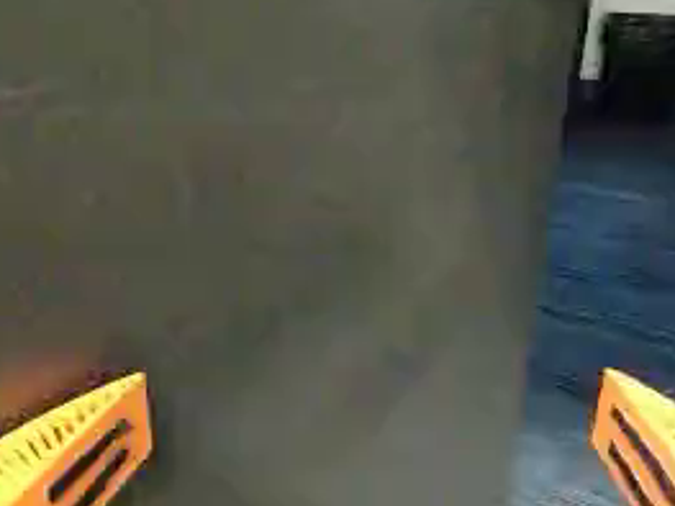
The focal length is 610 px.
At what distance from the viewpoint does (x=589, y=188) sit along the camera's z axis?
2.13 m

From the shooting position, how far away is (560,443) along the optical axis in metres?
1.26

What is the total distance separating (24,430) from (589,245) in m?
1.91

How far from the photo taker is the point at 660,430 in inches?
5.74

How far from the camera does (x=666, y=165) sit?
2239 millimetres

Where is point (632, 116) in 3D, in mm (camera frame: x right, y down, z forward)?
(1277, -589, 2604)

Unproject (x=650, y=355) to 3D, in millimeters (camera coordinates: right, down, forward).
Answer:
(753, 247, 1450)

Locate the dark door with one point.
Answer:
(152, 73)

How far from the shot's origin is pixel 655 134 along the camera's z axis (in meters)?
2.47

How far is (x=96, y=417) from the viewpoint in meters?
0.16

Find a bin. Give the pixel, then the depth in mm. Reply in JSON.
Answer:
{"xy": [642, 68], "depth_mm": 2483}

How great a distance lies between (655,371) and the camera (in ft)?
4.62

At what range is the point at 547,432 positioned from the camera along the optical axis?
1.29 metres
